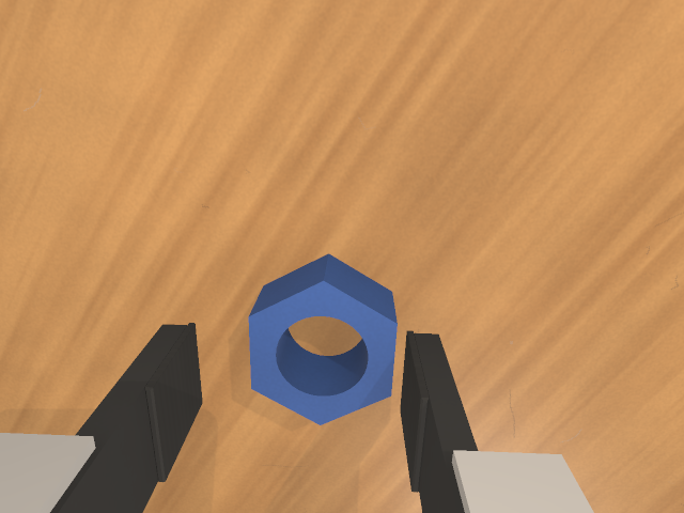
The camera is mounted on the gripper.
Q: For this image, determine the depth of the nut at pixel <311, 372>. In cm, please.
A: Around 12 cm
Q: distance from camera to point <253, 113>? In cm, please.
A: Around 10 cm
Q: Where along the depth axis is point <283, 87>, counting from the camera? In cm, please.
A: Around 10 cm
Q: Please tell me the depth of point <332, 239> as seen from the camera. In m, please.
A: Around 0.11 m
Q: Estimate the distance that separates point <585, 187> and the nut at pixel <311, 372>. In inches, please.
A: Around 3 in
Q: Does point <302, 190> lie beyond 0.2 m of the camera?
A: No
